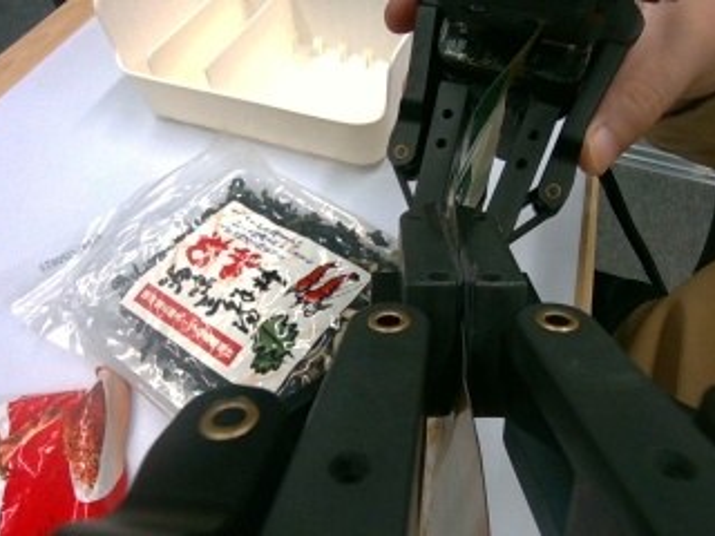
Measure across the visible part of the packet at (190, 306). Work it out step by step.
Actual span ≈ 17.3 cm
Endpoints: (137, 388), (277, 175)
Apparent span = sqrt((277 - 137)^2 + (388 - 175)^2) = 255 px
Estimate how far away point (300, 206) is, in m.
0.34
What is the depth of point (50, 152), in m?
0.39
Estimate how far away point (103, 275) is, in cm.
30.6
